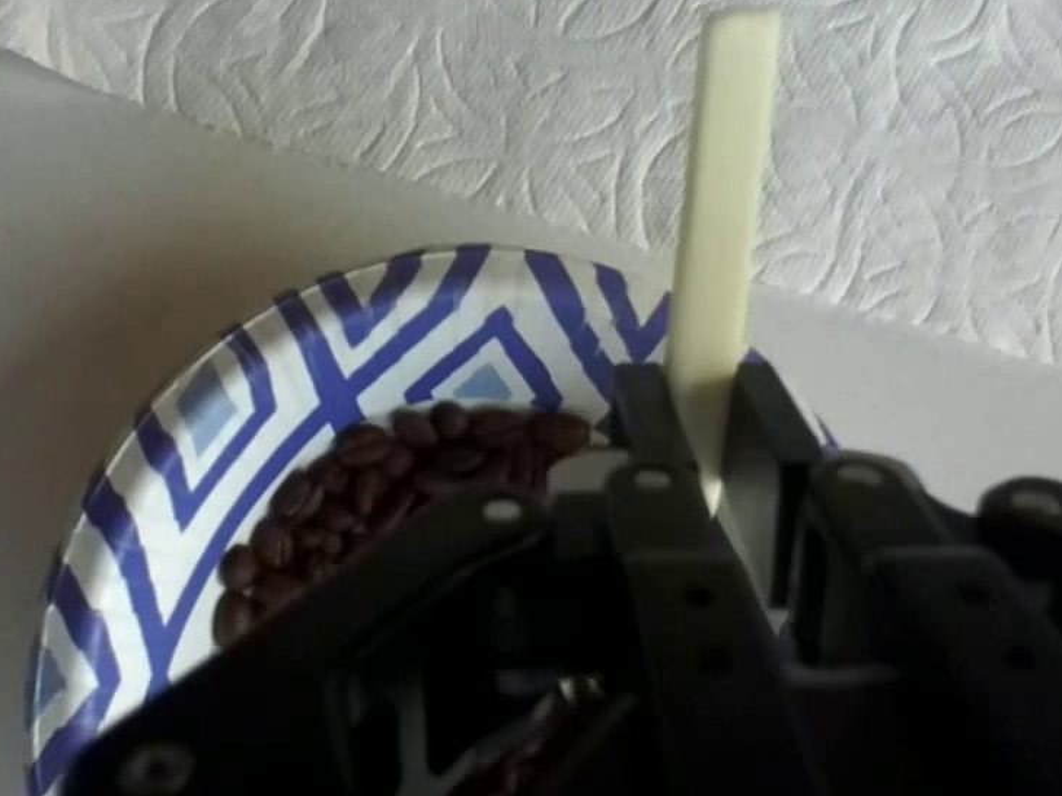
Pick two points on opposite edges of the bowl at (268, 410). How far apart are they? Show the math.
True size ~ 11.4 cm
Edge pixels: (33, 666), (567, 257)
Apparent size = sqrt((567 - 33)**2 + (666 - 257)**2) = 673 px
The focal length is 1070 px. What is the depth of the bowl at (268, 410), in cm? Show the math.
Depth = focal length * true size / apparent size = 1070 * 11.4 / 673 = 18.1 cm
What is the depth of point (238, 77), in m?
0.227
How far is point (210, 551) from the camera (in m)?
0.202
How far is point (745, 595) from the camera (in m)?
0.100
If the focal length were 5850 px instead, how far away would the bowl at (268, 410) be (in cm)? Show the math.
Depth = focal length * true size / apparent size = 5850 * 11.4 / 673 = 99.1 cm
